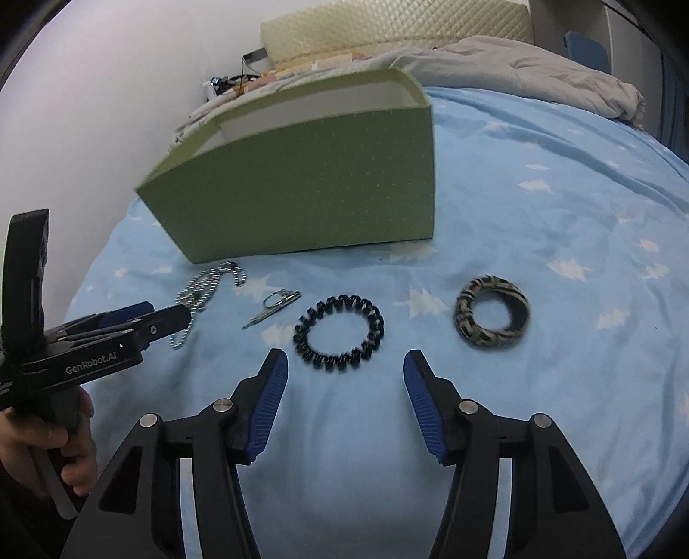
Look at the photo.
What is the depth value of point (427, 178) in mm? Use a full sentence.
The distance from the camera to point (427, 178) is 157 millimeters.

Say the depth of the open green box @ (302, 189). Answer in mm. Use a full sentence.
As far as I can tell, the open green box @ (302, 189) is 176 millimeters from the camera.

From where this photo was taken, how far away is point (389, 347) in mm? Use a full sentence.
The scene depth at point (389, 347) is 151 millimeters.

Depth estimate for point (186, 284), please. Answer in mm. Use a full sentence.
Point (186, 284) appears at a camera distance of 238 millimeters.

